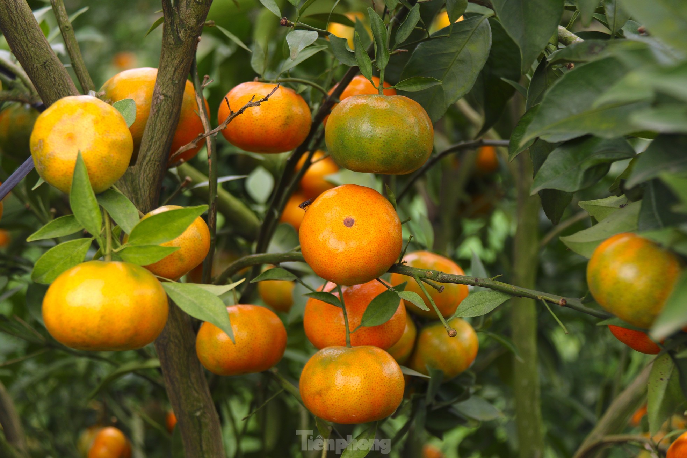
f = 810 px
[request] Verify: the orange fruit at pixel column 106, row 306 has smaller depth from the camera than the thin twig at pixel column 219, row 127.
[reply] yes
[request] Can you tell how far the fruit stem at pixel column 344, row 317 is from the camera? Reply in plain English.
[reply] The camera is 52.9 centimeters from the fruit stem at pixel column 344, row 317.
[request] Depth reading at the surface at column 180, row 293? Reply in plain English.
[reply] 43.7 centimeters, roughly.
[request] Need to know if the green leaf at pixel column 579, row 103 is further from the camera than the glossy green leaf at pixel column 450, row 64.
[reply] no
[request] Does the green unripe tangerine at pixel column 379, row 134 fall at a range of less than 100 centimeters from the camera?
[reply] yes
